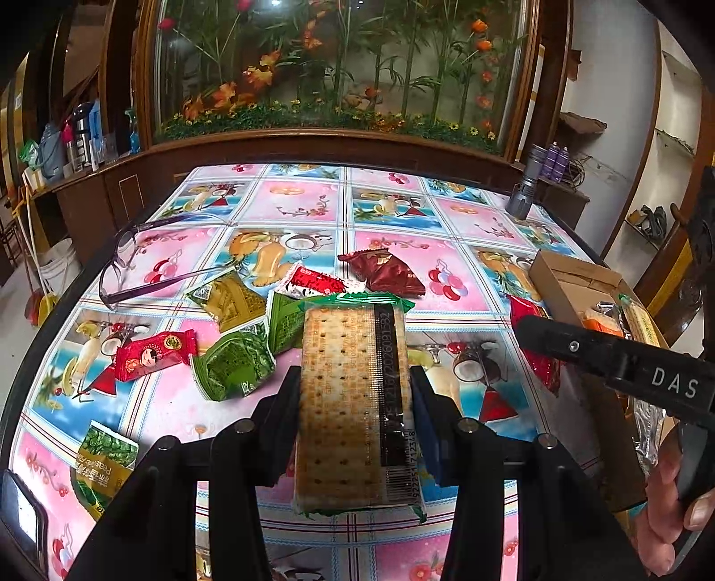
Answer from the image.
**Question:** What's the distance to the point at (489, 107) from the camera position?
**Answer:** About 1.020 metres

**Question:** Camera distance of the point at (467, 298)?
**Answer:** About 0.250 metres

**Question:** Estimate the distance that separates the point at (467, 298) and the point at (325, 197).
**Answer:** About 0.257 metres

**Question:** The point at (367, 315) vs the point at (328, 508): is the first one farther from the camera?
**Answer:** Yep

